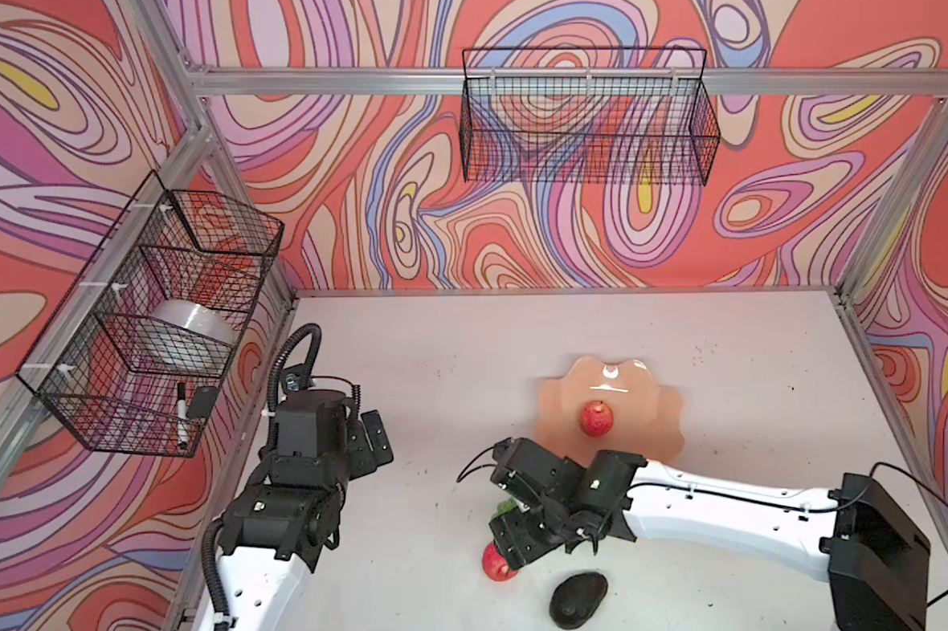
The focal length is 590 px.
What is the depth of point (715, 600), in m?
0.840
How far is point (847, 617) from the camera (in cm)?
47.4
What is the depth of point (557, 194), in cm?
111.3
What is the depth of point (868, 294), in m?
1.232
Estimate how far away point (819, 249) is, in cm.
122.0
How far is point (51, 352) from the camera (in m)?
0.645
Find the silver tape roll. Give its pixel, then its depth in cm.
(190, 323), 75.1 cm
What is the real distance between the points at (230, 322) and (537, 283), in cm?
65.8
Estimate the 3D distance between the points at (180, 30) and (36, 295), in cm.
46.2
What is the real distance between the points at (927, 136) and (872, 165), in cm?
9.5
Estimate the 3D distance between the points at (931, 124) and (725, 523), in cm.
86.9
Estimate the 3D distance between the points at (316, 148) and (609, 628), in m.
0.907
